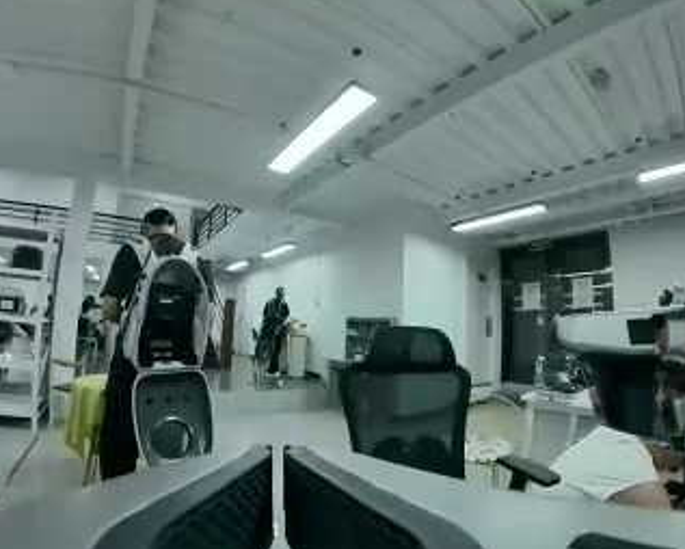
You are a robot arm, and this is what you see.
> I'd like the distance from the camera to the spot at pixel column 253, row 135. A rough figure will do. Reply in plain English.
It's roughly 9ft from the lens.
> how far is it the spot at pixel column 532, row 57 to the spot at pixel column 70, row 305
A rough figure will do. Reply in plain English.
approx 14ft
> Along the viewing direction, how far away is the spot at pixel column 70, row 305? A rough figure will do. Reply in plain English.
It's about 8ft away.
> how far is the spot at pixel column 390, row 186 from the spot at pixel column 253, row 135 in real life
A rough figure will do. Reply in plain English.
I'd say 6ft.
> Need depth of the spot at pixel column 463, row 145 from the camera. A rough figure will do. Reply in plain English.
The camera is 10ft from the spot at pixel column 463, row 145.
